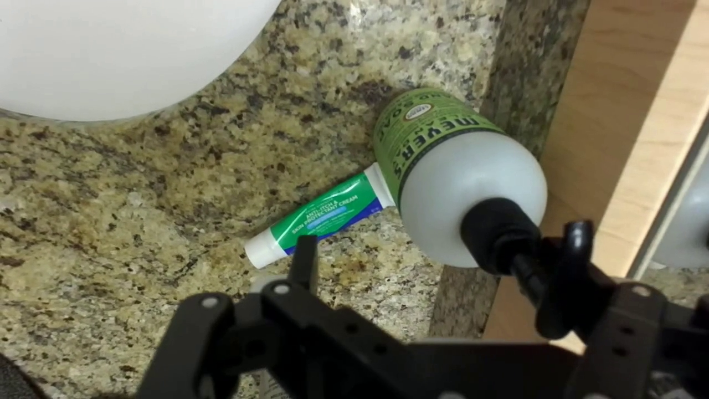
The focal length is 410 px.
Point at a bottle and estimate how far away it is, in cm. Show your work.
Position in the image: (454, 165)
Opposite edges: (397, 208), (505, 135)
Size in pixels = √((505 - 397)² + (208 - 135)²) = 130 px
Actual size ≈ 5.7 cm
Depth = focal length · actual size / size in pixels = 410 · 5.7 / 130 = 18.0 cm
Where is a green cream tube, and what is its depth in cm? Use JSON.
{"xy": [360, 197], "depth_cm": 29.3}
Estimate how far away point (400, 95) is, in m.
0.264
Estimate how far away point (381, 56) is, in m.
0.261
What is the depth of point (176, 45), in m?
0.249
